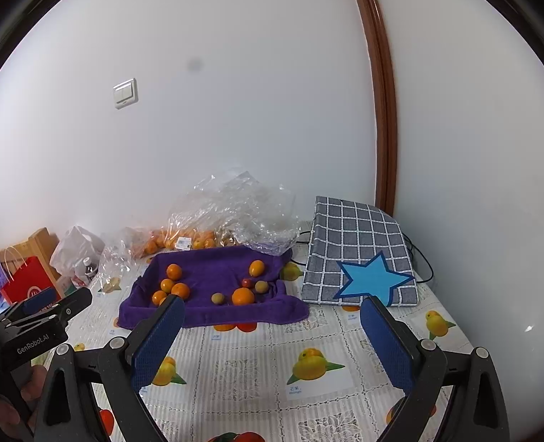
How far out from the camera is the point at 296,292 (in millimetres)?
435

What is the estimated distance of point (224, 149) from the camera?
2.070 feet

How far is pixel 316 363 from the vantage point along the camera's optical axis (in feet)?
0.923

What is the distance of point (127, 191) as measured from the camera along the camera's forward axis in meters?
0.651

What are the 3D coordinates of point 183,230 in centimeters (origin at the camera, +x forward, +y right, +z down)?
(63.7, -27.1, 2.6)

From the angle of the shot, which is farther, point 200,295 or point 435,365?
point 200,295

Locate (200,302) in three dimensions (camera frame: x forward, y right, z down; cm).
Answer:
(42.1, -15.1, 16.9)

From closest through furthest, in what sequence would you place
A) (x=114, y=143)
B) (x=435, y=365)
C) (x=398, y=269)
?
(x=435, y=365) < (x=398, y=269) < (x=114, y=143)

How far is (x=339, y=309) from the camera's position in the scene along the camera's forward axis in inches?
14.80

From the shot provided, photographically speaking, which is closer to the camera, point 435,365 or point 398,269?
point 435,365

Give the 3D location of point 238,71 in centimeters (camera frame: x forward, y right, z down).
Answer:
(53.4, -9.9, -44.1)

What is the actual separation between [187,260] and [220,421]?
0.412 meters

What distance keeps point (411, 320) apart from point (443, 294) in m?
0.209

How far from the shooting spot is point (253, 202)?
58.1 centimetres

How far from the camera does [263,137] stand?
2.055ft

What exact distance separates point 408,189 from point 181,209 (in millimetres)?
700

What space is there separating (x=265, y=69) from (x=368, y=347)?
2.358 ft

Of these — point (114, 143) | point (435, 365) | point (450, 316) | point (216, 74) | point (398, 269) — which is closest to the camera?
point (435, 365)

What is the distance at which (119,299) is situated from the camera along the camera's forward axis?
17.09 inches

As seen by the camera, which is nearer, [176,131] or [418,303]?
[418,303]

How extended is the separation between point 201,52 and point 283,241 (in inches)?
24.04

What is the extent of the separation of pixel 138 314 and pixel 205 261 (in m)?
0.228

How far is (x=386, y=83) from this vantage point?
0.516 meters
